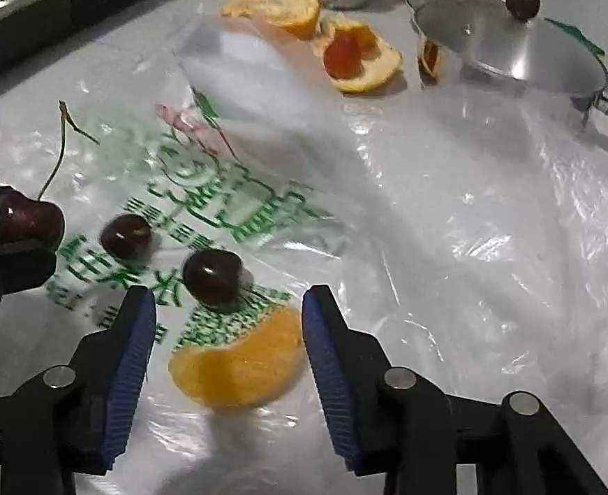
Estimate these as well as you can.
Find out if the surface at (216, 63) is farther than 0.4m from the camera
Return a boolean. false
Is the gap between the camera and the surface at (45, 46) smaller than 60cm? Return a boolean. true
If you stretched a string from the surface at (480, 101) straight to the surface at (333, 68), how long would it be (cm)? 12.2cm
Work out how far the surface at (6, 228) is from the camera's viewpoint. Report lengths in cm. 12.5cm
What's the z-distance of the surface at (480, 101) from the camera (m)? 0.279m
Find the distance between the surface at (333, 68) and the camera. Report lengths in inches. 12.8in
